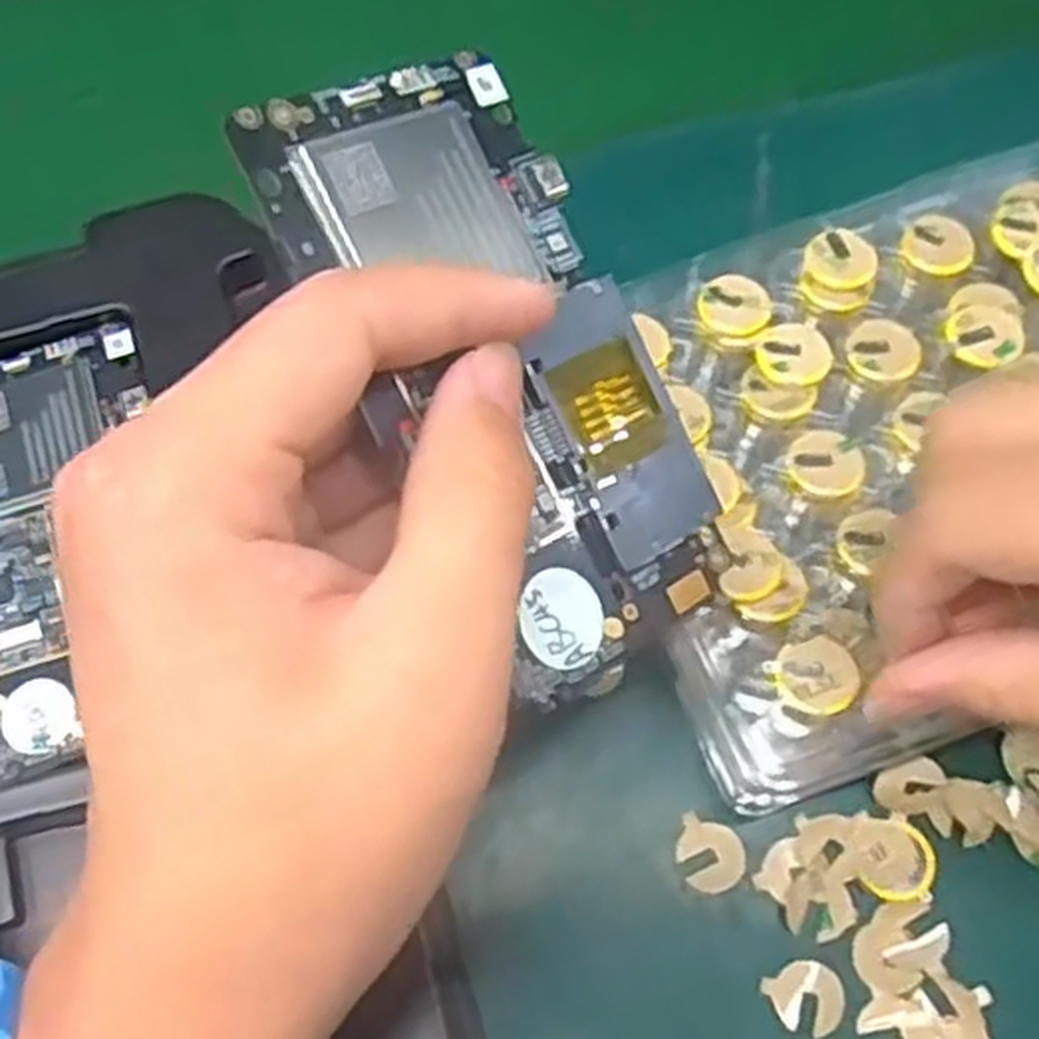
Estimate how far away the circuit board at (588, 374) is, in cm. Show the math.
Opposite edges: (282, 96), (601, 689)
Physical span ≈ 13.4 cm
Span in the image = sqrt((601 - 282)^2 + (689 - 96)^2) = 673 px
Focal length ≈ 1150 px
Distance from the camera = focal length * physical span / span in the image = 1150 * 13.4 / 673 = 22.9 cm
